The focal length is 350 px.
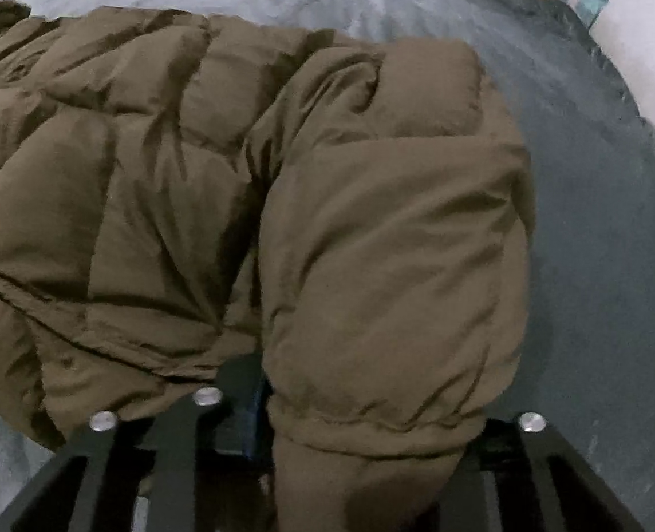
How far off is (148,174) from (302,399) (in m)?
0.093

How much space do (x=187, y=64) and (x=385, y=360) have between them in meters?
0.136

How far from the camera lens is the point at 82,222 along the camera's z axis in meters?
0.111

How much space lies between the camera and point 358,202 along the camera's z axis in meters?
0.088

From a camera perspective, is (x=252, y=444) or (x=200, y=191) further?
(x=200, y=191)

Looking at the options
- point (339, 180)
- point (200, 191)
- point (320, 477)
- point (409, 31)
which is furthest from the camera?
point (409, 31)

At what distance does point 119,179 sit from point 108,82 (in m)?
0.052

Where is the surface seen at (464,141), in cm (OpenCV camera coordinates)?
(3.8, -3.4, 8.8)

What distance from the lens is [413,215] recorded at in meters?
0.083

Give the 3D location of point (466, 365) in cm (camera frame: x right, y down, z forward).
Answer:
(3.0, 2.2, 7.0)

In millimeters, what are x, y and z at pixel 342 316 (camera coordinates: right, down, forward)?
(3, 11, 80)

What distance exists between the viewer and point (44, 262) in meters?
0.107

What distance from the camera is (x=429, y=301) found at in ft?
0.251

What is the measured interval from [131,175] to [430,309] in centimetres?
11.0

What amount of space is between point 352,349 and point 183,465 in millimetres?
44

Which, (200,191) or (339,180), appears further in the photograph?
(200,191)

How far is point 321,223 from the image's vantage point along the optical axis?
0.090 metres

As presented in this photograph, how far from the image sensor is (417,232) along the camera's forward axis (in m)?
0.082

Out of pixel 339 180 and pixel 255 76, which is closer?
pixel 339 180

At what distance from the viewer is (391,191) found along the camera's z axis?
3.40 inches

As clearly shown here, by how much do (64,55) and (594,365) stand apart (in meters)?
0.437

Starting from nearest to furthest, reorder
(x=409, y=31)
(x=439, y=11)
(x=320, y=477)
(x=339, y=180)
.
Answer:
1. (x=320, y=477)
2. (x=339, y=180)
3. (x=409, y=31)
4. (x=439, y=11)

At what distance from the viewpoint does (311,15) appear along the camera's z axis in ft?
1.610
